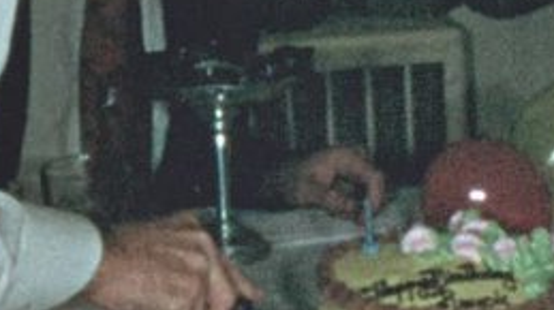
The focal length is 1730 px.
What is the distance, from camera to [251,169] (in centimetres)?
296

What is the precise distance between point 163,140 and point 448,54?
1.25 m

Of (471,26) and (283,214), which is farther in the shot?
(471,26)

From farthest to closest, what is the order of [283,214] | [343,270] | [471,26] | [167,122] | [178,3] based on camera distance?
[471,26] → [178,3] → [167,122] → [283,214] → [343,270]

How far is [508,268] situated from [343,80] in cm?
216

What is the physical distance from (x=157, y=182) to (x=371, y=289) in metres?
1.22

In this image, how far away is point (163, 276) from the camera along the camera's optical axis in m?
2.01

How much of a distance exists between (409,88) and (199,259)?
7.08ft

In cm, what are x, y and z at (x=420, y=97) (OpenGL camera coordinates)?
(37, 15, -442)

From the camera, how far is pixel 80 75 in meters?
3.16

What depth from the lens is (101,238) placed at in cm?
204

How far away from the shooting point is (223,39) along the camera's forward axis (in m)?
4.27

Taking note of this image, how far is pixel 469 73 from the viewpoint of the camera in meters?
4.90

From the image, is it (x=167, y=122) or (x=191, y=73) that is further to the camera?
(x=167, y=122)

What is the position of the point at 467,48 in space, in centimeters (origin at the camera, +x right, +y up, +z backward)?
(53, 30, -484)

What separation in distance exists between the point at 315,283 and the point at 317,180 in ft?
1.46

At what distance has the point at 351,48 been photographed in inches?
173

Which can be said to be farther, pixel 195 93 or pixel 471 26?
pixel 471 26

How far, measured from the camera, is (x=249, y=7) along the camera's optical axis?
465 centimetres

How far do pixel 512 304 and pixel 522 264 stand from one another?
91mm

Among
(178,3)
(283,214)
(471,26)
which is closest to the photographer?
(283,214)

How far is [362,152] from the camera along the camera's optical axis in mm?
2913

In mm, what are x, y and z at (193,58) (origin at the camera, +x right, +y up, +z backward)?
(-124, 143, -2595)
